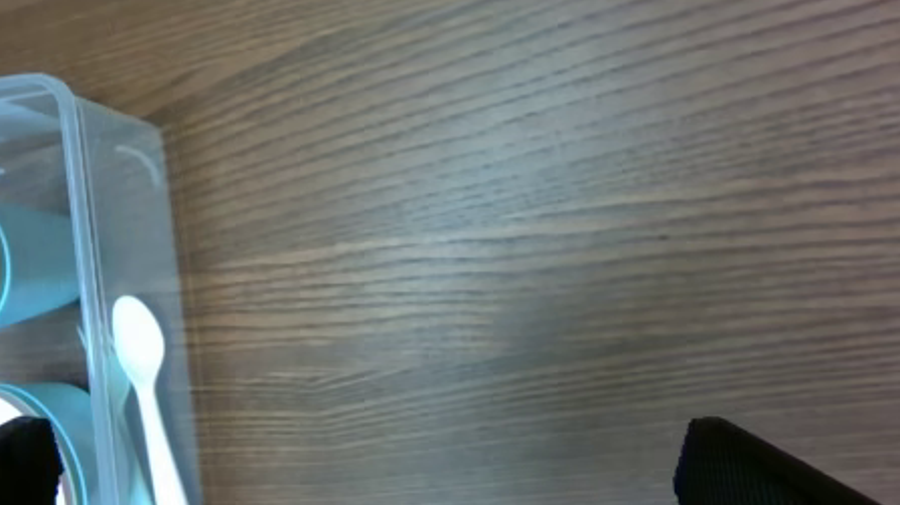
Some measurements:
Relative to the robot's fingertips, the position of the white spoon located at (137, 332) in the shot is higher.
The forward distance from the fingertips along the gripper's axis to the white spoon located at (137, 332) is 24.4cm.
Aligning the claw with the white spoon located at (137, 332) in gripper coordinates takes 13.0cm left and 14.8cm down.
